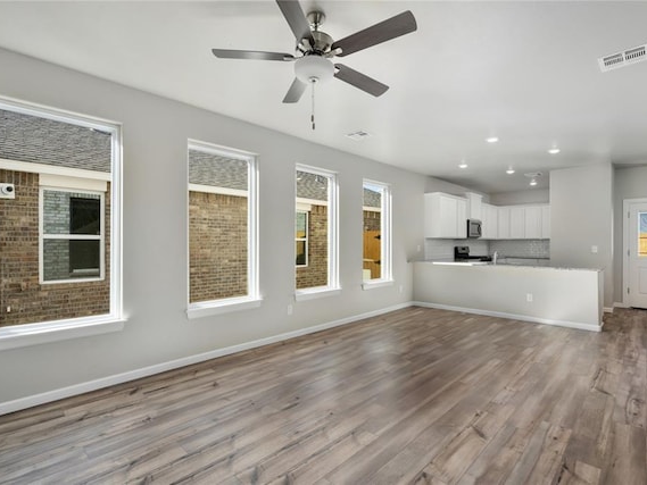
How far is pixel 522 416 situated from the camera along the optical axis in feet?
8.46

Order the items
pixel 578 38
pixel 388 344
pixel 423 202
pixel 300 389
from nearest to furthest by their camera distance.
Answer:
pixel 578 38, pixel 300 389, pixel 388 344, pixel 423 202

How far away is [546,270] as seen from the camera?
546 cm

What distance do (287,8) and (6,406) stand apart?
3.29 meters

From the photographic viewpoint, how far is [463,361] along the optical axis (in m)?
3.72

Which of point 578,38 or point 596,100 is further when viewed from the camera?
point 596,100

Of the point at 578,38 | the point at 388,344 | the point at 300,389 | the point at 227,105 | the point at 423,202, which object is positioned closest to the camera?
the point at 578,38

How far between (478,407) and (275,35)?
3.09m

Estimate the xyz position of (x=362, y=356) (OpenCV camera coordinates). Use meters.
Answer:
(0.42, 1.26, 3.88)

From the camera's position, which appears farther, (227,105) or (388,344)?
(388,344)

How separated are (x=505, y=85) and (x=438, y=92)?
0.55m

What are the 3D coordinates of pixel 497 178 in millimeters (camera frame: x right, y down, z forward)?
(3680, -1347, 7510)

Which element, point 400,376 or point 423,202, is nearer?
point 400,376

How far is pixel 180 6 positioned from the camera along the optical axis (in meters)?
2.07

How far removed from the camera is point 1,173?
260 cm

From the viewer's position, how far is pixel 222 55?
83.9 inches

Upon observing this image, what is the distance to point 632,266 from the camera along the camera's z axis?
6.50 m

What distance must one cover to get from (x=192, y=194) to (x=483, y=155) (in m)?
4.35

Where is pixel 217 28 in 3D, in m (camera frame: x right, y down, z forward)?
(-0.70, -1.41, 2.29)

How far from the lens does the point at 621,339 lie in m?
4.62

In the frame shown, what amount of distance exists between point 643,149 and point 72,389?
7.52 metres

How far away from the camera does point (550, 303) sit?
213 inches

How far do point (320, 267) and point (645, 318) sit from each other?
535cm
